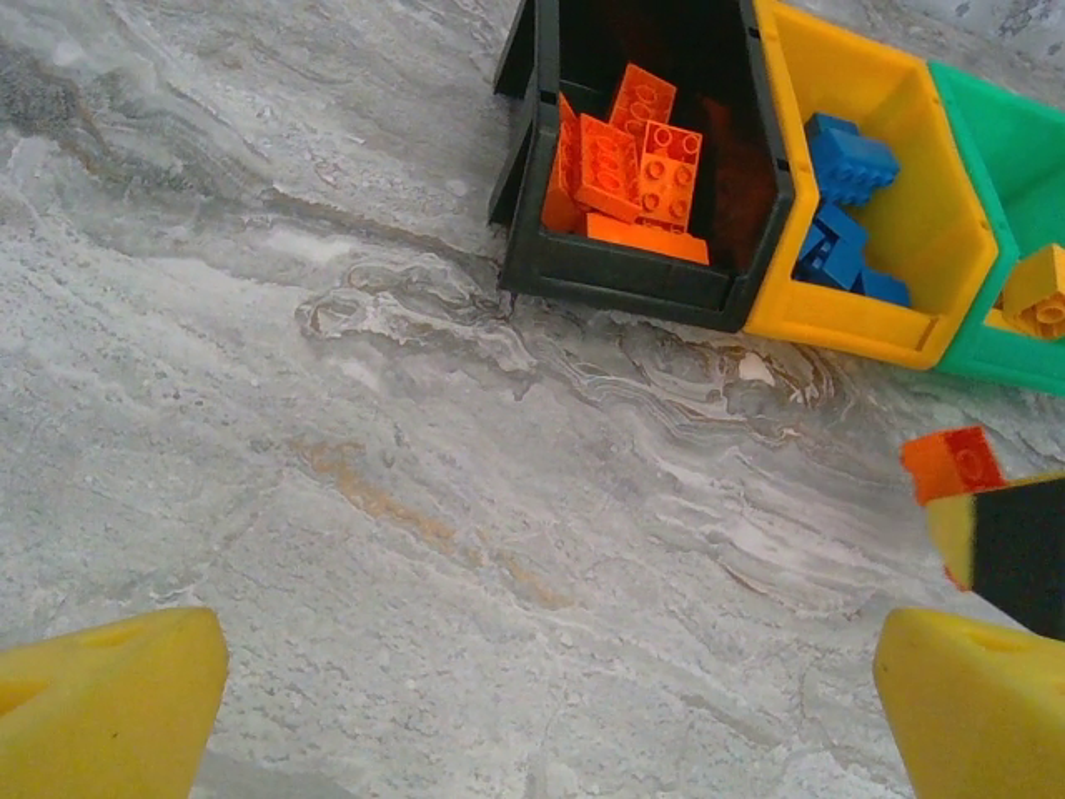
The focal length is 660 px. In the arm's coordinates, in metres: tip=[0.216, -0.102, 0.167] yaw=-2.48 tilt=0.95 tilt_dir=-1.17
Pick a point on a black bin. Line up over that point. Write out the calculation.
Black bin: at (571, 49)
Spot straight below the gripper: (398, 690)
Offset right in the picture ≈ 0.059 m
Offset up in the picture ≈ 0.327 m
Picture right, in the arm's axes = (cos(yaw), sin(yaw)) = (cos(-2.48), sin(-2.48)) = (-0.789, -0.614)
Picture up, in the arm's axes = (-sin(yaw), cos(yaw)) = (0.614, -0.789)
Move = offset right * picture right + offset up * picture up = 0.059 * (-0.789, -0.614) + 0.327 * (0.614, -0.789) = (0.154, -0.294) m
Goal = tip + move = (0.216, -0.102) + (0.154, -0.294) = (0.370, -0.396) m
Length of the move = sqrt(0.154^2 + (-0.294)^2) = 0.332 m
Lined up before the move (within 0.02 m)? 0.332 >= 0.02, so no
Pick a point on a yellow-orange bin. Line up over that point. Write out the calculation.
Yellow-orange bin: at (926, 223)
Spot straight below the gripper: (398, 690)
Offset right in the picture ≈ 0.253 m
Offset up in the picture ≈ 0.234 m
Picture right, in the arm's axes = (cos(yaw), sin(yaw)) = (cos(-2.48), sin(-2.48)) = (-0.789, -0.614)
Picture up, in the arm's axes = (-sin(yaw), cos(yaw)) = (0.614, -0.789)
Move = offset right * picture right + offset up * picture up = 0.253 * (-0.789, -0.614) + 0.234 * (0.614, -0.789) = (-0.056, -0.340) m
Goal = tip + move = (0.216, -0.102) + (-0.056, -0.340) = (0.160, -0.442) m
Length of the move = sqrt((-0.056)^2 + (-0.340)^2) = 0.345 m
Lined up before the move (within 0.02 m)? 0.345 >= 0.02, so no
